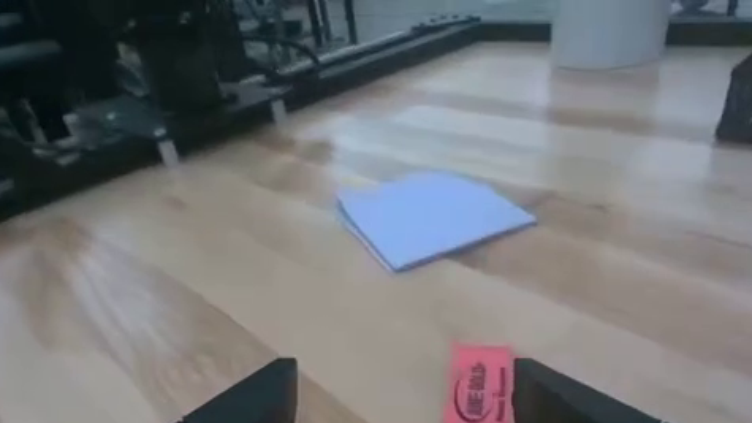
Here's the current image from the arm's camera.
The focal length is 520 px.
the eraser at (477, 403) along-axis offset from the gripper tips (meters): 0.033
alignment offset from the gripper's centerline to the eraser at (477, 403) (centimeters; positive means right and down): [2.5, 2.9]
